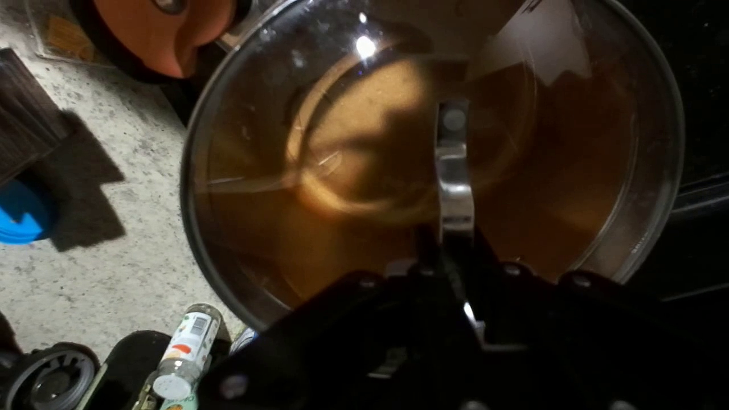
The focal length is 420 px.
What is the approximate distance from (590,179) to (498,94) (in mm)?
63

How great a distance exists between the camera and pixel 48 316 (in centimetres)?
52.1

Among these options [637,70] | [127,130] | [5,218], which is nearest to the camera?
[637,70]

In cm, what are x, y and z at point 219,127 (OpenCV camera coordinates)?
(-6.4, -3.4, 18.1)

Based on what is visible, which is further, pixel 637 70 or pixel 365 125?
pixel 365 125

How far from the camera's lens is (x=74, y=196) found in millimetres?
429

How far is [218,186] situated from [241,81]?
2.05 inches

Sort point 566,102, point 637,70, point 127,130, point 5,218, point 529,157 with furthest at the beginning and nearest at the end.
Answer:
point 5,218 → point 127,130 → point 529,157 → point 566,102 → point 637,70

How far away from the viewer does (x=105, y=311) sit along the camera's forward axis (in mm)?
518

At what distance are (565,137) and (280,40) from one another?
0.143m

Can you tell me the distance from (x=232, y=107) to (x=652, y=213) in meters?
0.198

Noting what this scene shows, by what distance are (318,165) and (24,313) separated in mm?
518

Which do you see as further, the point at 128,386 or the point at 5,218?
the point at 128,386

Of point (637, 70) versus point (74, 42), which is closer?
point (637, 70)

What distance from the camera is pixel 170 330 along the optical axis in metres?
0.536

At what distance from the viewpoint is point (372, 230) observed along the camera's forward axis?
23.9 centimetres

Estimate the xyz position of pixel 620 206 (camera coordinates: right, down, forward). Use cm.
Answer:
(12.4, 0.1, 20.4)

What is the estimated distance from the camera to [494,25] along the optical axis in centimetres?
18.2

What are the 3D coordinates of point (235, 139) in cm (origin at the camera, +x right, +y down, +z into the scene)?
(-6.1, -3.1, 19.2)

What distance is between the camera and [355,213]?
0.240 metres

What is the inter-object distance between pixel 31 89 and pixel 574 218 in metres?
0.433

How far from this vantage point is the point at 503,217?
8.93 inches

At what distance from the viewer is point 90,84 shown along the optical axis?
368 mm
